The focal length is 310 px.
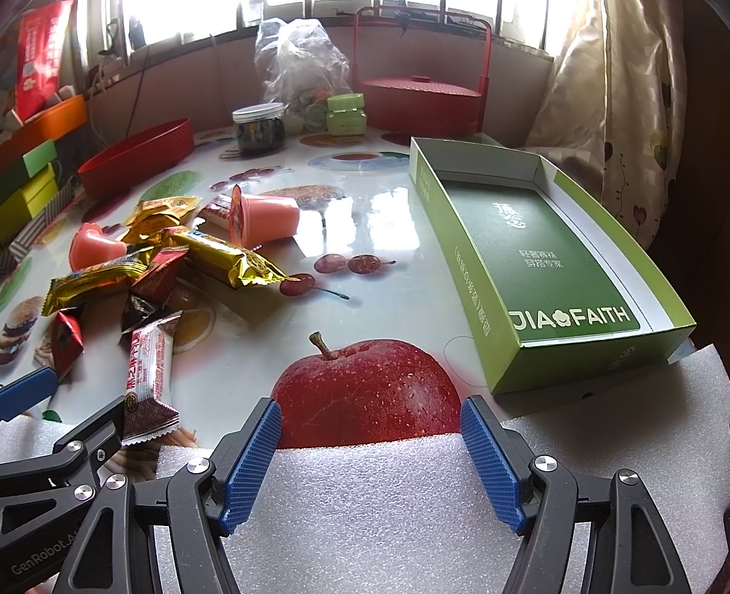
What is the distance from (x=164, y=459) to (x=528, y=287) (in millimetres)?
211

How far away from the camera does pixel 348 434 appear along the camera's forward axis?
0.373 ft

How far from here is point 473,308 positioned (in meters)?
0.145

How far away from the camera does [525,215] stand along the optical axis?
0.770 ft

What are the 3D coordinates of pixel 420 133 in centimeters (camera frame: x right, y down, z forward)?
(8.2, -24.9, 41.5)

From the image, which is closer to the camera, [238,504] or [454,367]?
[238,504]

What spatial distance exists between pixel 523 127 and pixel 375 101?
0.440m

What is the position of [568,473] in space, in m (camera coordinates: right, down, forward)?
(0.054, 0.045, 0.058)

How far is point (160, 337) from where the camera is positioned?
0.423 feet

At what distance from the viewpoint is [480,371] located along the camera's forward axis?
0.134 m

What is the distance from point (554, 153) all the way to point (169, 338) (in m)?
0.708

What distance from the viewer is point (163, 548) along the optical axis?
0.068m

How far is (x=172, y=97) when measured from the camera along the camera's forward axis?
465 mm

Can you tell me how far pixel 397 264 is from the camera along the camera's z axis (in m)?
0.187

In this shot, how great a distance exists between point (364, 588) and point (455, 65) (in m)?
0.768

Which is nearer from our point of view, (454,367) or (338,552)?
(338,552)

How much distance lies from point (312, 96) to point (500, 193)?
0.329 m

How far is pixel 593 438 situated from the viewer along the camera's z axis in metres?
0.102

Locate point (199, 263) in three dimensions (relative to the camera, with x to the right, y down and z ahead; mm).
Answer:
(-100, -22, 167)

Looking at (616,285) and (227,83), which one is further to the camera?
(227,83)

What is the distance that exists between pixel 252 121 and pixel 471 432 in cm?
40.2

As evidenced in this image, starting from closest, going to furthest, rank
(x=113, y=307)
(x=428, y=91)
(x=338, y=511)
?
1. (x=338, y=511)
2. (x=113, y=307)
3. (x=428, y=91)

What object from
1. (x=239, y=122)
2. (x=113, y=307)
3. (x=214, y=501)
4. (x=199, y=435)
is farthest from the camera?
(x=239, y=122)
